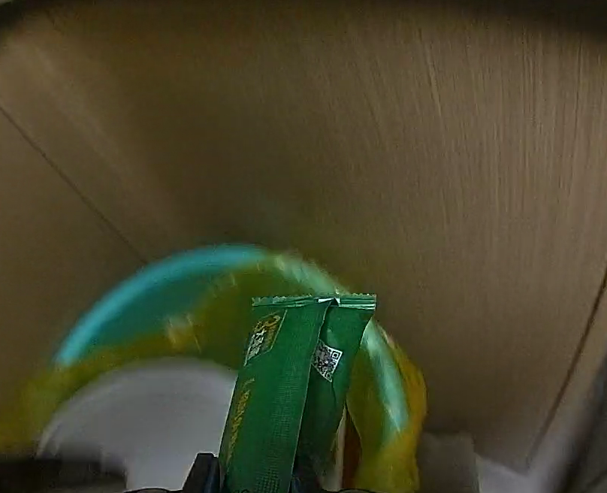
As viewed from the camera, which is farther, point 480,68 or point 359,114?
point 359,114

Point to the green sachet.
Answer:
[280, 398]

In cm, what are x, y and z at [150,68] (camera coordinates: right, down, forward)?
(-9.6, -11.9, 34.5)

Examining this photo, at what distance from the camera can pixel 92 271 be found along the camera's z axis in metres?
0.477

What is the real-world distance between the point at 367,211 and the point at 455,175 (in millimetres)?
85

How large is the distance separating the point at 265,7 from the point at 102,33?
0.451 feet

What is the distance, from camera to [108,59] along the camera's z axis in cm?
35.8

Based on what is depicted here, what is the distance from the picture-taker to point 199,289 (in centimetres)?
48.2

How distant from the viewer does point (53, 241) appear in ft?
1.422

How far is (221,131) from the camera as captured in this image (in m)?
0.371

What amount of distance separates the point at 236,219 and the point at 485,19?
0.302m

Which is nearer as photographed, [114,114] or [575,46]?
[575,46]

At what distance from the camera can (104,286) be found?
1.615ft

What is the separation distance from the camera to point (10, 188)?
1.270 feet

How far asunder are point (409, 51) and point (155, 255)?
36.4 centimetres

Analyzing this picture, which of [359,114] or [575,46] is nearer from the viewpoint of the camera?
[575,46]

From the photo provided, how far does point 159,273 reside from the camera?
48.6 cm

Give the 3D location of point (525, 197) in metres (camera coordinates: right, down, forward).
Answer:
(0.112, -0.028, 0.268)
